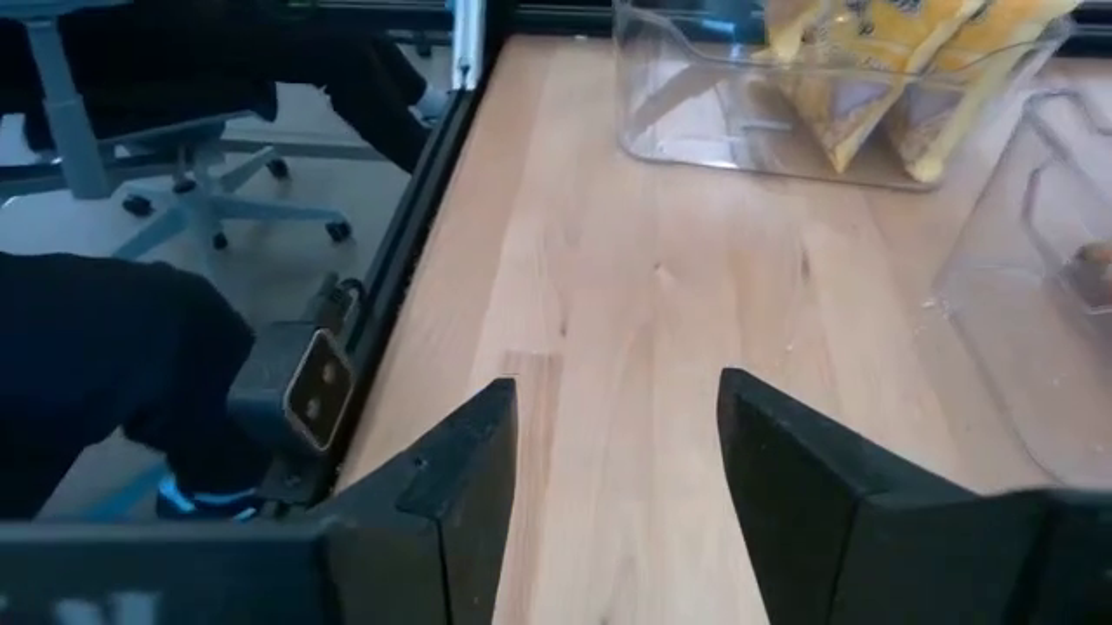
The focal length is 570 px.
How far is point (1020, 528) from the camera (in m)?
0.04
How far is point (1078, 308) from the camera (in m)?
0.31
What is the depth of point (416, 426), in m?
0.27
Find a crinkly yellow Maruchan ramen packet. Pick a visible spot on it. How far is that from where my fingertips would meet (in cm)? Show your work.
Where the fingertips would meet: pixel (610, 410), depth ≈ 10.9 cm
Crinkly yellow Maruchan ramen packet: pixel (932, 118), depth ≈ 36.0 cm
Forward = object depth - fingertip depth = 36.0 - 10.9 = 25.1 cm
Right of the fingertips ≈ 23.1 cm
Down from the fingertips ≈ -14.4 cm
Total distance = √(forward² + right² + down²) = √(25.1² + 23.1² + (-14.4)²) = 37.0 cm
